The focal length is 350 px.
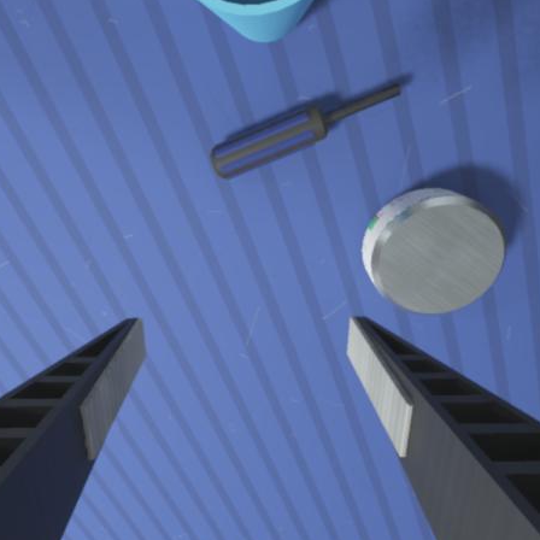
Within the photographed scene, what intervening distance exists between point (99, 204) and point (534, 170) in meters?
0.310

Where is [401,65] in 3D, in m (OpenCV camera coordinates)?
(0.082, -0.128, 0.218)

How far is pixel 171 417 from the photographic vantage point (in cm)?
34.5

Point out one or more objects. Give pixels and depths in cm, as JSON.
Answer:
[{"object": "screwdriver", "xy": [286, 135], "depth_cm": 21.5}, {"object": "can", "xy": [434, 251], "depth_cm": 23.0}]

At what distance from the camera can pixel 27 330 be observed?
0.309m

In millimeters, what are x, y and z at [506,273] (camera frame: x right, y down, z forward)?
(177, 2, 273)

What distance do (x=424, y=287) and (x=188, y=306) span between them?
18.2 centimetres

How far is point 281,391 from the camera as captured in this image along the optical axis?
326mm

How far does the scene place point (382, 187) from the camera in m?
0.249

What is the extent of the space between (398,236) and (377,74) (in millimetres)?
104

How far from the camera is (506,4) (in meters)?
0.205

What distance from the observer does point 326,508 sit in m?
0.389

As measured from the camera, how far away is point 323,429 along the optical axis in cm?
34.4

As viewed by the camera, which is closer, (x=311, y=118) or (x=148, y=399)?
(x=311, y=118)

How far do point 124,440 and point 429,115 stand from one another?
40.1cm

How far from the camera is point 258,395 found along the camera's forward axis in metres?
0.330
